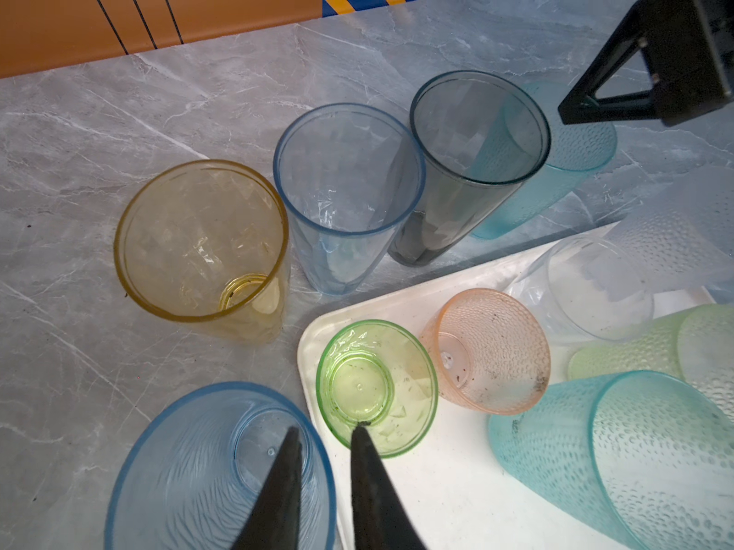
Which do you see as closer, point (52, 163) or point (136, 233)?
point (136, 233)

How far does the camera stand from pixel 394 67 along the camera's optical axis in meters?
0.40

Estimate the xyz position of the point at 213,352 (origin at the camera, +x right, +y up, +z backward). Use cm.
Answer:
(-13.4, -6.3, -25.3)

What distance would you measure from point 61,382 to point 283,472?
0.915ft

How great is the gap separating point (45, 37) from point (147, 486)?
500mm

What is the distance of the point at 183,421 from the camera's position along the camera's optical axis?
5.16 inches

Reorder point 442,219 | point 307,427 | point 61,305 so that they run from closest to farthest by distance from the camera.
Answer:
point 307,427, point 442,219, point 61,305

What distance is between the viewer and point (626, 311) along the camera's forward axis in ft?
0.76

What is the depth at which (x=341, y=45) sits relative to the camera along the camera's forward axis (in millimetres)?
405

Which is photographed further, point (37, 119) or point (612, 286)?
point (37, 119)

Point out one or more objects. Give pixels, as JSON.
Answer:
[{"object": "short blue glass", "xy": [193, 475]}]

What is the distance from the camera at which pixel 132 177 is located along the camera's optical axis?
295mm

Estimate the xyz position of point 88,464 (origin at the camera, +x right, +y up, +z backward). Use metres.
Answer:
(-0.212, -0.136, -0.212)

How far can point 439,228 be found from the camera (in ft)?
0.76

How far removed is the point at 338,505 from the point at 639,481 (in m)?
0.19

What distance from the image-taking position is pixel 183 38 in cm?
38.7

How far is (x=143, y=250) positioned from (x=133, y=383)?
6.00 inches

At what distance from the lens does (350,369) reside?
26.0 cm
